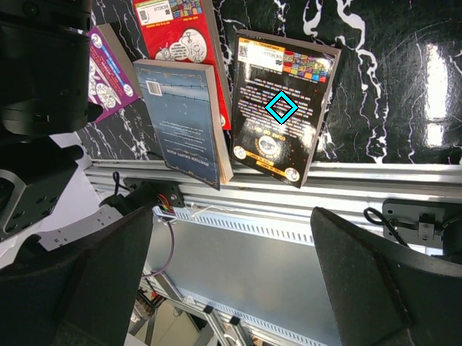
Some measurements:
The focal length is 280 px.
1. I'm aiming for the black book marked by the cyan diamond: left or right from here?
Right
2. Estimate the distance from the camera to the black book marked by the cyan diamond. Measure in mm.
370 mm
